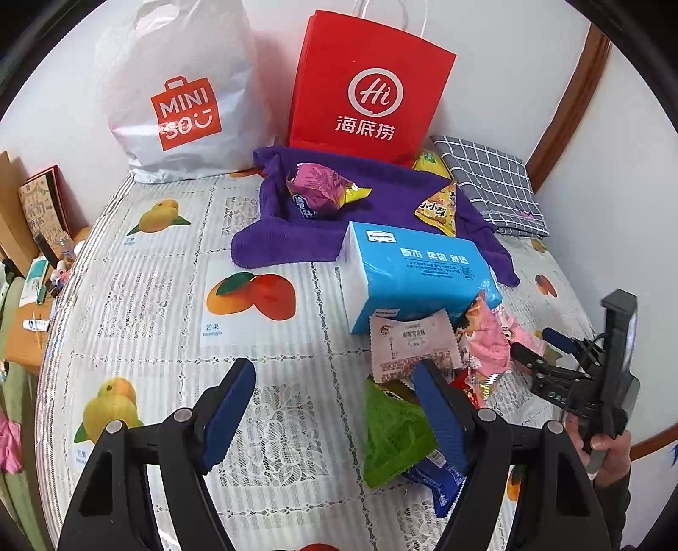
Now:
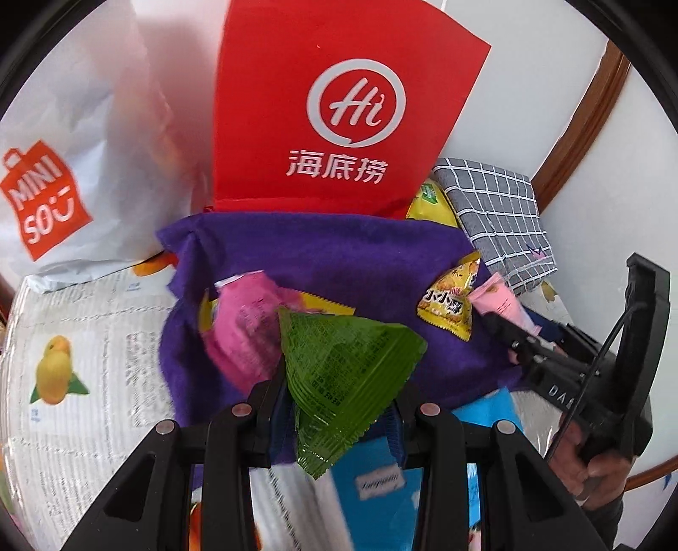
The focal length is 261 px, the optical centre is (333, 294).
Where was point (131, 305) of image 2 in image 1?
[230, 186]
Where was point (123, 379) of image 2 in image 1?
[221, 215]
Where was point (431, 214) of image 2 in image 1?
[430, 169]
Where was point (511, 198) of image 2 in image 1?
[501, 171]
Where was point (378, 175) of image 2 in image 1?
[389, 135]
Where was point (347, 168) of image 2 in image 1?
[370, 129]
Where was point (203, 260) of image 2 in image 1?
[283, 167]
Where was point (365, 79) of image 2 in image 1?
[379, 79]
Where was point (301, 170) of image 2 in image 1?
[344, 128]
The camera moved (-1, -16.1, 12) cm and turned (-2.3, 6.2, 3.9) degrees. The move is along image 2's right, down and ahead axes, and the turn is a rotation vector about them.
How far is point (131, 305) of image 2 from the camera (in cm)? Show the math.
Same point in image 1: (230, 186)
Lens distortion: too large to triangulate
Depth by eye ~ 17.9 cm
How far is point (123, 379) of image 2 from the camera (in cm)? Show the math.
Same point in image 1: (221, 215)
Lens distortion: too large to triangulate
Depth by eye ~ 14.4 cm
